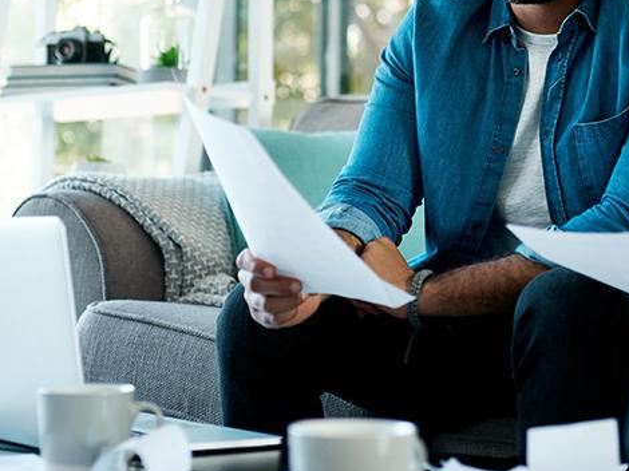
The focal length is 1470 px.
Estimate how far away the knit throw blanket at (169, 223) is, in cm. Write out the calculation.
Edges: (70, 173), (219, 305)
Physical span ≈ 30.7 cm
Apparent span = √((219 - 70)² + (305 - 173)²) = 199 px
Distance from the camera = focal length · physical span / apparent span = 1470 · 30.7 / 199 = 226.8 cm
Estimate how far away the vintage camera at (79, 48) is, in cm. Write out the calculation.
Edges: (44, 47), (114, 45)
Physical span ≈ 15.1 cm
Apparent span = √((114 - 44)² + (47 - 45)²) = 70 px
Distance from the camera = focal length · physical span / apparent span = 1470 · 15.1 / 70 = 317.1 cm
